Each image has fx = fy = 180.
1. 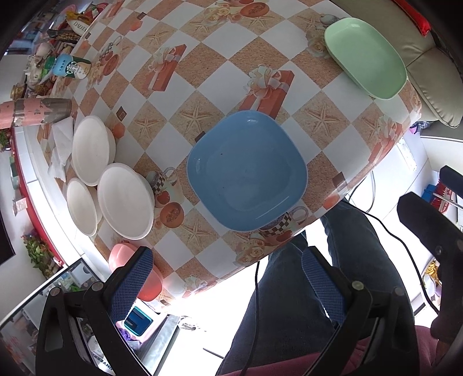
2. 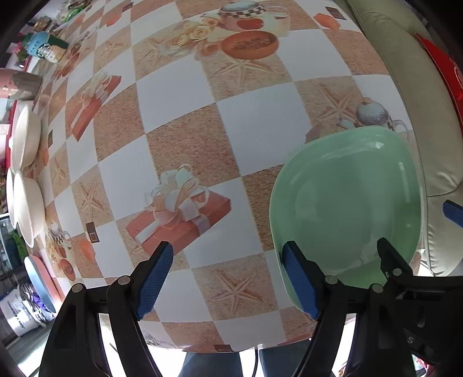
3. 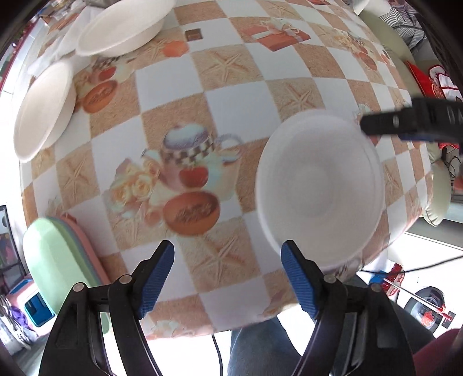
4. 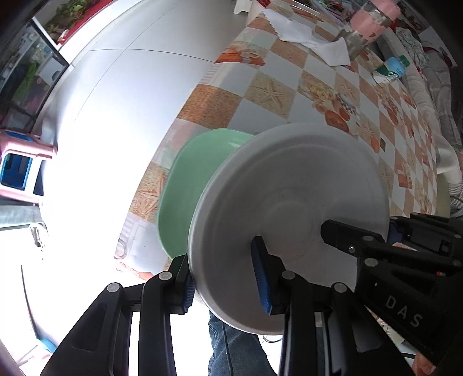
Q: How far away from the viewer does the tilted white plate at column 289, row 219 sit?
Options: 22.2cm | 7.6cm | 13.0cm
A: 13.0cm
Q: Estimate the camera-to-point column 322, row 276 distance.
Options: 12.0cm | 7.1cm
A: 12.0cm
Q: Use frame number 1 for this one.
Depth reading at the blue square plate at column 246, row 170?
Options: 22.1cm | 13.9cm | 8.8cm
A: 22.1cm
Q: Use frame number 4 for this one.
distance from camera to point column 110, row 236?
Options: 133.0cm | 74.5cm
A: 74.5cm
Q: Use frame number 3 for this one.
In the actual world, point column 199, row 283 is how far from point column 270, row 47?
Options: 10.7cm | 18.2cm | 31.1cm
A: 31.1cm
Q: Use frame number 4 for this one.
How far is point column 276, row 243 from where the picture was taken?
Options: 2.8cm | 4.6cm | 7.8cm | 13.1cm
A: 13.1cm
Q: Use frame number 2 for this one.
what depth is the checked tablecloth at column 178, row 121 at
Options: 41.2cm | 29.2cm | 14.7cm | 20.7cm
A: 14.7cm
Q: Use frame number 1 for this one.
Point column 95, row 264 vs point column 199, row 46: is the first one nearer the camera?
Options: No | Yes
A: No
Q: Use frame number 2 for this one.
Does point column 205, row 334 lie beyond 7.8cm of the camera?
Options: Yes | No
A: Yes
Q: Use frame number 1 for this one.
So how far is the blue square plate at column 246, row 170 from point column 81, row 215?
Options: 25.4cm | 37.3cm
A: 37.3cm
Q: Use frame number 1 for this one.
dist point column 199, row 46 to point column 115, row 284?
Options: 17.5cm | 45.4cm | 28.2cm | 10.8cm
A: 28.2cm
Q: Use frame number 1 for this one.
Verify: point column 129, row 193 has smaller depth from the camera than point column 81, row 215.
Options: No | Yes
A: Yes
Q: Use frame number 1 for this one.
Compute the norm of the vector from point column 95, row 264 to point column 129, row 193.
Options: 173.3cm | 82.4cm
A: 173.3cm
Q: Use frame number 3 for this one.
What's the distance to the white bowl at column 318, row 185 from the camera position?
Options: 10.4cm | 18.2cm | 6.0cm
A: 18.2cm
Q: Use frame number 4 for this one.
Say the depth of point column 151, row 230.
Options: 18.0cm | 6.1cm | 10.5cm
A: 18.0cm
